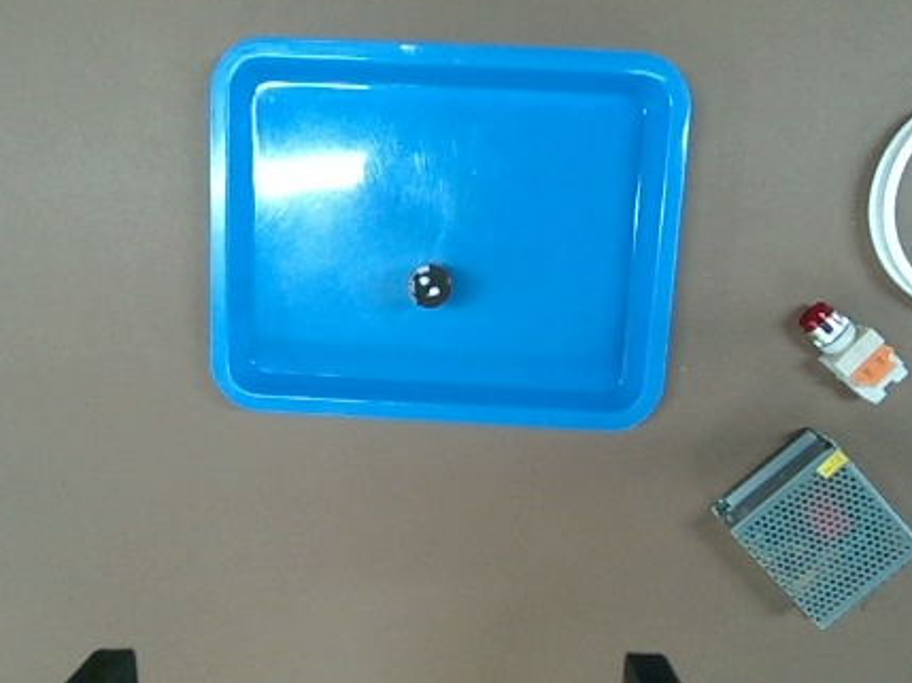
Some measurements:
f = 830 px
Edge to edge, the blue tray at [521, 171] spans 0.331 m.
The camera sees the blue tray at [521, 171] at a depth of 0.603 m.
